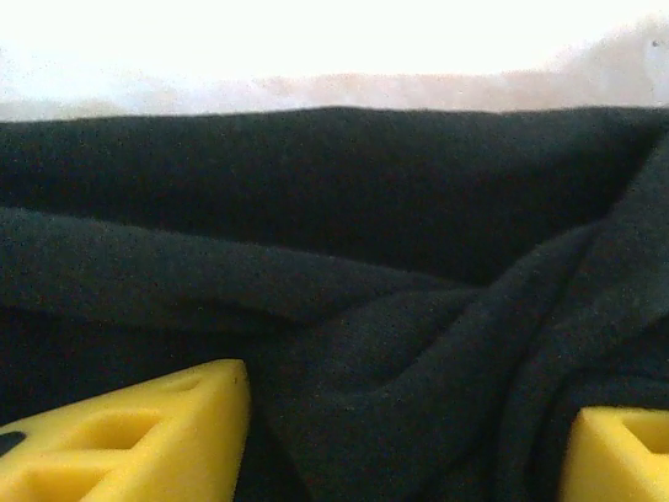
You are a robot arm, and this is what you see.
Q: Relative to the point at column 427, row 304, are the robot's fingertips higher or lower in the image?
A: Lower
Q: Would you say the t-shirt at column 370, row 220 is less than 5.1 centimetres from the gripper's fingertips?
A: Yes
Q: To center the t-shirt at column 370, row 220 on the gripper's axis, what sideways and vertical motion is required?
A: Left by 0.4 centimetres, up by 2.9 centimetres
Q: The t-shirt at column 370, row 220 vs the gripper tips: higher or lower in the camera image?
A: Higher
